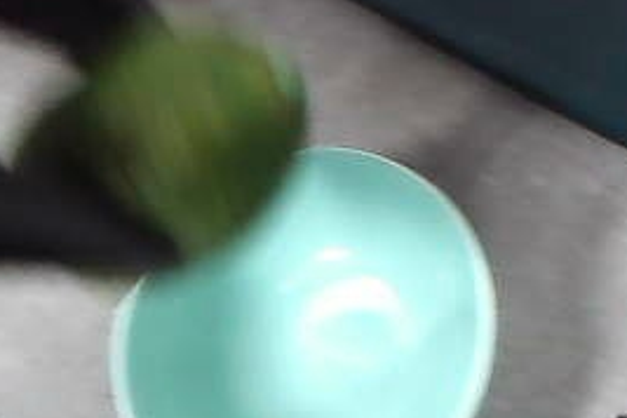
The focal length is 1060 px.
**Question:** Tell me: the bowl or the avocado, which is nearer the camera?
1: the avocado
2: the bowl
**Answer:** 1: the avocado

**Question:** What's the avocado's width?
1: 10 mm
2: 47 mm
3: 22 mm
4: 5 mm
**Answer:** 2: 47 mm

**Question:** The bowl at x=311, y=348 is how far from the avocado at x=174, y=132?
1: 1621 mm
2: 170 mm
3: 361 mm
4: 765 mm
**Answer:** 2: 170 mm

